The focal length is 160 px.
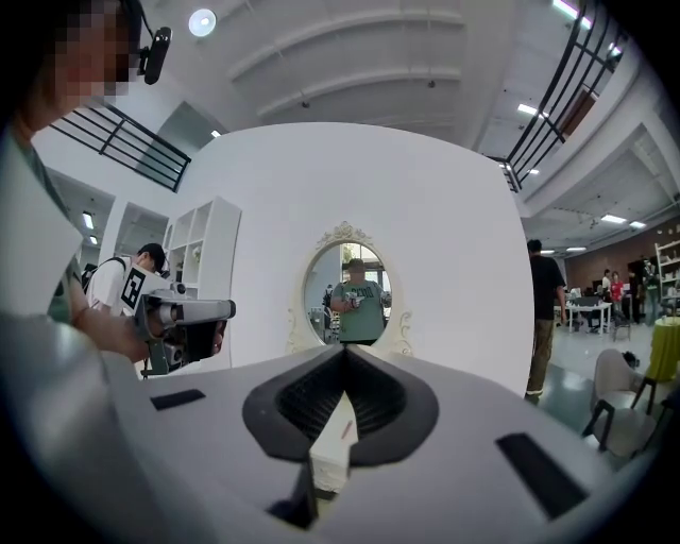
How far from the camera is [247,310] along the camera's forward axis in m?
0.936

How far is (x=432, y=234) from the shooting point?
2.300 ft

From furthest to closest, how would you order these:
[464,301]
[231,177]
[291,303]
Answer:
[231,177], [291,303], [464,301]

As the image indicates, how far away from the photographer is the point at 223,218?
0.983m

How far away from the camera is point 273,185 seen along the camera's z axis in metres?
1.050

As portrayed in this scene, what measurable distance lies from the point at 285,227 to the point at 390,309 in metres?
0.755

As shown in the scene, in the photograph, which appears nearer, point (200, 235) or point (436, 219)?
point (436, 219)

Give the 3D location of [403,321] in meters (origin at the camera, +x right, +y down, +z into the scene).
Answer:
(0.271, 0.250, 0.668)

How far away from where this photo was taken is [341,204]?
0.859 m

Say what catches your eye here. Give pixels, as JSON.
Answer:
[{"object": "person", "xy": [547, 319]}]

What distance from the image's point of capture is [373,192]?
82.2cm

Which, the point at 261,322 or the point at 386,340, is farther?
the point at 261,322

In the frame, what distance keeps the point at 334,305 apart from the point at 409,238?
496mm

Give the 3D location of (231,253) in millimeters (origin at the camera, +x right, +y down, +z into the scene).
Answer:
(-821, -87, 1052)

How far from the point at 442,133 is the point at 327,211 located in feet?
13.563

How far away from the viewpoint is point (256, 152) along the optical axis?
1.213 m

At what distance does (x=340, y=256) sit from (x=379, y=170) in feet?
1.809

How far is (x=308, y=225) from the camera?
89.5 cm
